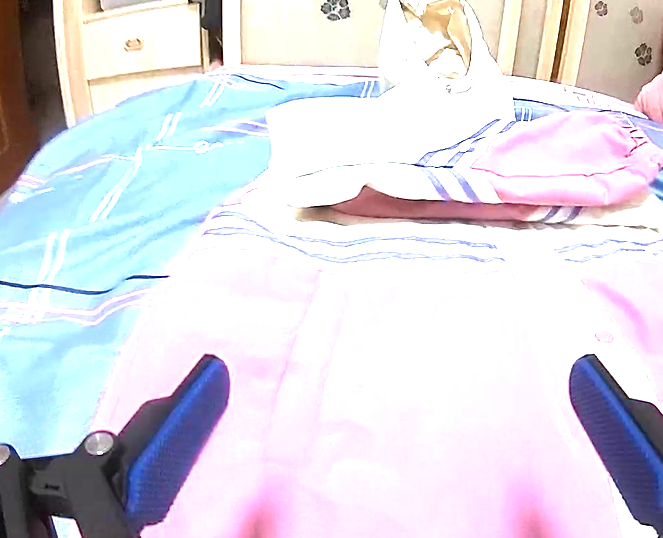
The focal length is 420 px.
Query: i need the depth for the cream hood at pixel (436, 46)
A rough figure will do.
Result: Approximately 64 cm
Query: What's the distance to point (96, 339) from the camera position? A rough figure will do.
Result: Approximately 24 cm
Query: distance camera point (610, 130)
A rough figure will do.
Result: Approximately 38 cm
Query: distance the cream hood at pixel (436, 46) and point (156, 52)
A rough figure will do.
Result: Approximately 90 cm
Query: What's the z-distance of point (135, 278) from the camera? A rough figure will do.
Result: Approximately 30 cm
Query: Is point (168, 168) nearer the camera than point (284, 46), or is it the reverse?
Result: Point (168, 168)
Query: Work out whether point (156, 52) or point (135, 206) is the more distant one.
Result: Point (156, 52)
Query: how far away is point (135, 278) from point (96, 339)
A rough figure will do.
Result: Approximately 7 cm
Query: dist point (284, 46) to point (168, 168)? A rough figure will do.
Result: Approximately 74 cm
